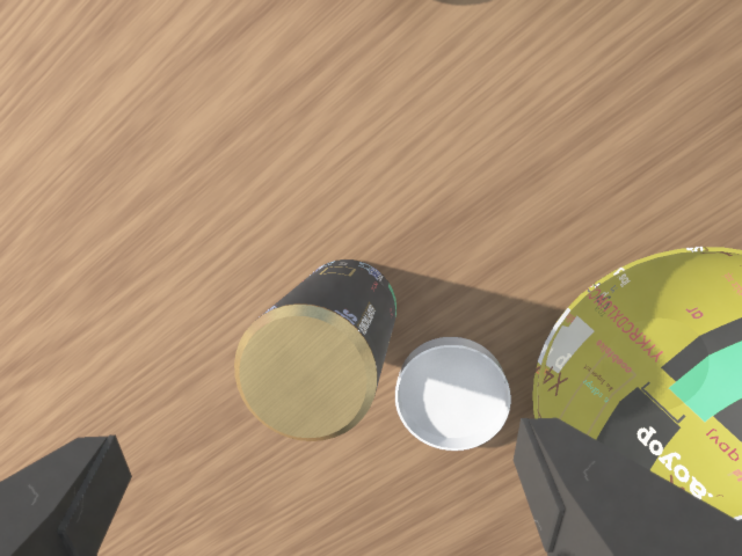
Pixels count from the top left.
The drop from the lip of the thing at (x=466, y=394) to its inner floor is 13 millimetres.
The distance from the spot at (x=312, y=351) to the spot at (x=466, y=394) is 158 millimetres.
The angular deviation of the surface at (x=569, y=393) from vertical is 55 degrees.
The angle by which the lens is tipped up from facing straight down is 14 degrees.
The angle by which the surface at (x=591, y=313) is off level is 37 degrees.
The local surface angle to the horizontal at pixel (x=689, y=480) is 40 degrees.
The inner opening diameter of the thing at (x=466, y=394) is 72 millimetres.
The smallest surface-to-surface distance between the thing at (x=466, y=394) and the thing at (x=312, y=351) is 20 millimetres.
